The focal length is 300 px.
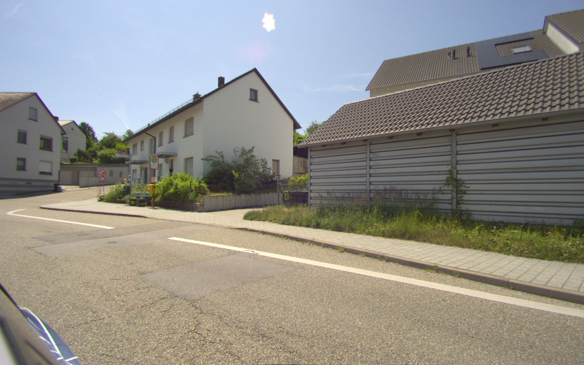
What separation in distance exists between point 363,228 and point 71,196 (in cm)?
3413

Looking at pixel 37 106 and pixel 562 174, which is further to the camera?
pixel 37 106

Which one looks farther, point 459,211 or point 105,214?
point 105,214

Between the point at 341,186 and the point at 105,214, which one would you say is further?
the point at 105,214

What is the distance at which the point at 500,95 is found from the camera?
7753 millimetres

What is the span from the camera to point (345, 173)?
1020cm

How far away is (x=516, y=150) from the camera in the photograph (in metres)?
6.97

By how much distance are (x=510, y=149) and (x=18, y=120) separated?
135ft

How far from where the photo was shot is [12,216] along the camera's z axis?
47.4 ft

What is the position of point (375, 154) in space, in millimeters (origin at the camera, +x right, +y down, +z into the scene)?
(2729, -797, 9416)

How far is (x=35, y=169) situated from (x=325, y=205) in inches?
1466

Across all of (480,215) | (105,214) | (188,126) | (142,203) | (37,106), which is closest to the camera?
(480,215)

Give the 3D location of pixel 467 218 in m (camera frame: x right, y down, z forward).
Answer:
(4.50, 0.91, 7.59)

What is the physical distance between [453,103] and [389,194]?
315cm

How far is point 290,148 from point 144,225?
15.9 m

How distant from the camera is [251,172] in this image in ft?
68.2

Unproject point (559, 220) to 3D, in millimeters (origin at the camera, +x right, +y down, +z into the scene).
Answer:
(5783, 810, 6445)

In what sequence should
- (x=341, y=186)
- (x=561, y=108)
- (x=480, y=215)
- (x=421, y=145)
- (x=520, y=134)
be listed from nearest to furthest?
(x=561, y=108)
(x=520, y=134)
(x=480, y=215)
(x=421, y=145)
(x=341, y=186)

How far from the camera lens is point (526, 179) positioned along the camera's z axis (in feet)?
22.6

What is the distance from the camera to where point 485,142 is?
741 cm

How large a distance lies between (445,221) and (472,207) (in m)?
0.74

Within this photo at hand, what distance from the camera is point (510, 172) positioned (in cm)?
703

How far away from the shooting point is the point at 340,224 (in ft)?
28.8
